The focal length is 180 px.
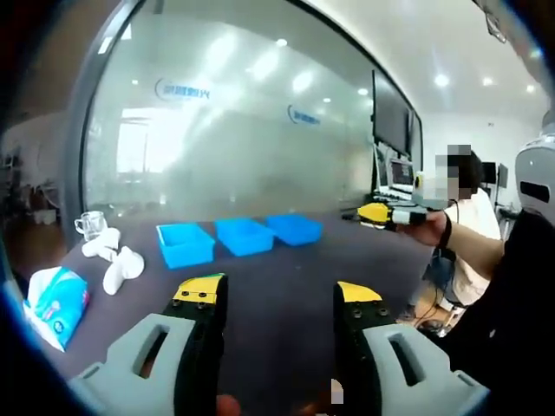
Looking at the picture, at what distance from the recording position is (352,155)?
1.266m

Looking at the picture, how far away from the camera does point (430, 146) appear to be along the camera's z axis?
271.8cm

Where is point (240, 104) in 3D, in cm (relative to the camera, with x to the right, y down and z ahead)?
(-18.5, -41.5, 71.5)

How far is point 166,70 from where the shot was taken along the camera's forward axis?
48.3 centimetres

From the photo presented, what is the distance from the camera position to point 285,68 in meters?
0.809

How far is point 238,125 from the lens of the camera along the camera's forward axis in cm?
73.2

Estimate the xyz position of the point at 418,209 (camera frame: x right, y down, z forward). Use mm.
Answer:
(241, 18, 263)

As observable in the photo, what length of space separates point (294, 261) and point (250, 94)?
0.720 meters

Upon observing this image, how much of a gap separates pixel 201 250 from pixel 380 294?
0.372 m

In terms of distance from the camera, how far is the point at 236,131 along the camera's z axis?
731mm

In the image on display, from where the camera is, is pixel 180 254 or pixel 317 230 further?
pixel 317 230

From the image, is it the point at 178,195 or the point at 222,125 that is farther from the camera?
the point at 222,125

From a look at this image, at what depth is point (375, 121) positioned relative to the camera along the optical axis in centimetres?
70.6

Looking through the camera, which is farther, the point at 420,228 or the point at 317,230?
the point at 317,230

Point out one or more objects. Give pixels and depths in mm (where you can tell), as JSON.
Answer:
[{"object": "dark desk", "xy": [286, 277], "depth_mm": 346}, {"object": "tissue pack", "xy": [54, 303]}]

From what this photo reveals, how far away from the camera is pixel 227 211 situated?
77.4 cm

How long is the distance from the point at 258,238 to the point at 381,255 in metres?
0.344

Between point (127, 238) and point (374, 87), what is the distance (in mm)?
1147
